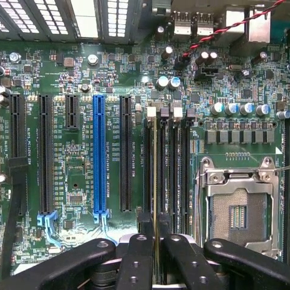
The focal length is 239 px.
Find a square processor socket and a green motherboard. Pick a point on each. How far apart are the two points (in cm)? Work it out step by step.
Square processor socket: pixel (238, 208), depth ≈ 20.5 cm
Green motherboard: pixel (75, 78), depth ≈ 18.9 cm
Offset across the image ≈ 17.4 cm
Depth offset = 20.5 - 18.9 = 1.6 cm
Total distance = sqrt(offset across the image^2 + depth offset^2) = sqrt(17.4^2 + 1.6^2) = 17.5 cm
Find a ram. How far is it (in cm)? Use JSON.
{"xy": [156, 169], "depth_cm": 19.2}
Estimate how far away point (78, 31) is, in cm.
17.1
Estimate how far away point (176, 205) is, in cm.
19.9
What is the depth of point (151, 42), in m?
0.20
